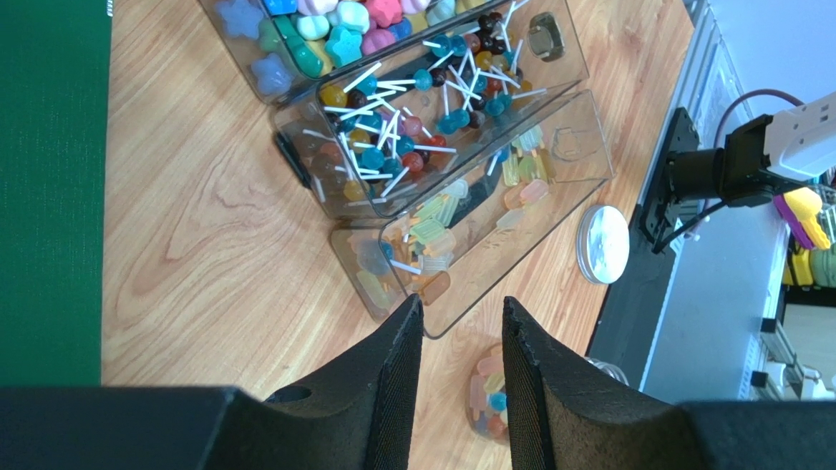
Distance, please: fingertips to the green notebook. Tell me briefly.
Answer:
The distance separating the green notebook from the fingertips is 0.217 metres.
